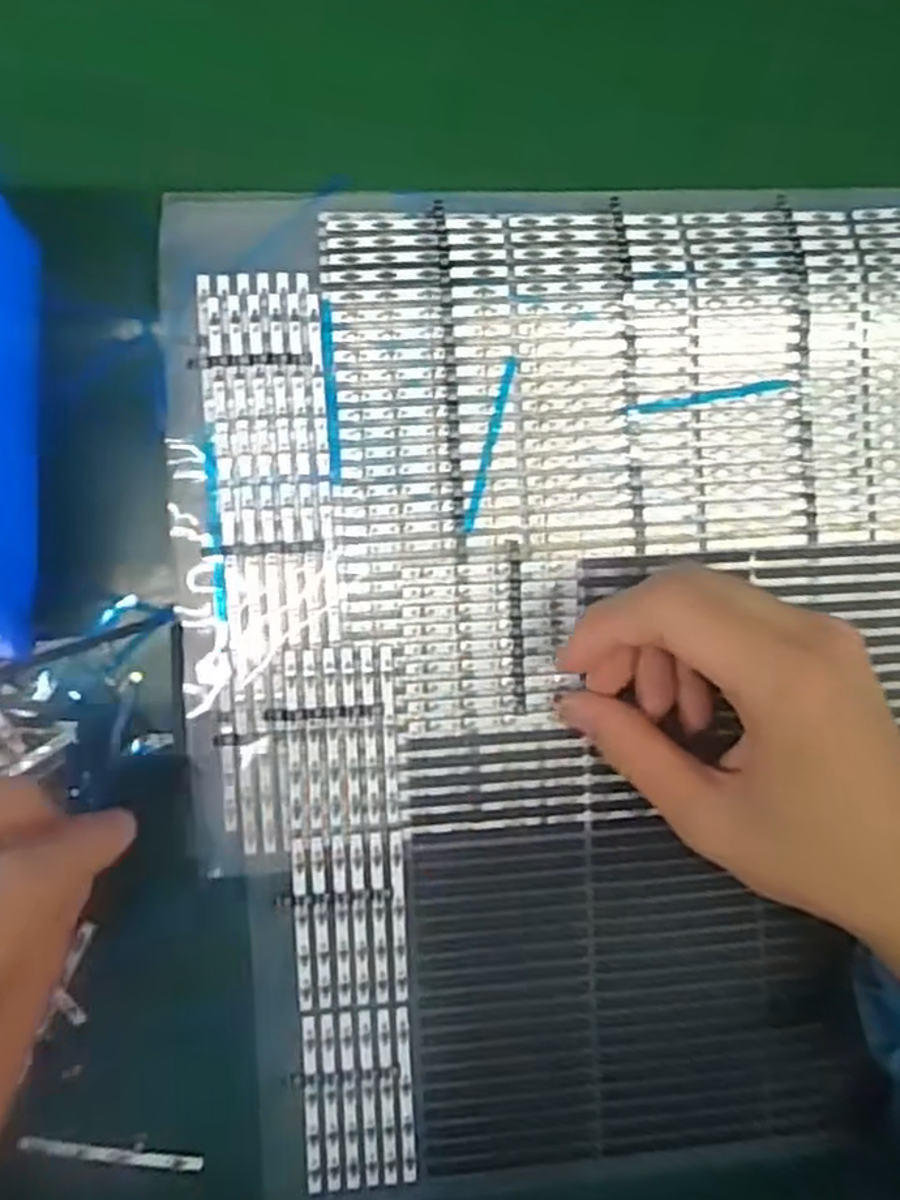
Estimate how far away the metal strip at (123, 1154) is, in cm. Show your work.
Edges: (17, 1143), (204, 1165)
Actual size ≈ 6.3 cm
Apparent size = √((204 - 17)² + (1165 - 1143)²) = 188 px
Focal length ≈ 920 px
Distance = focal length · actual size / apparent size = 920 · 6.3 / 188 = 30.8 cm
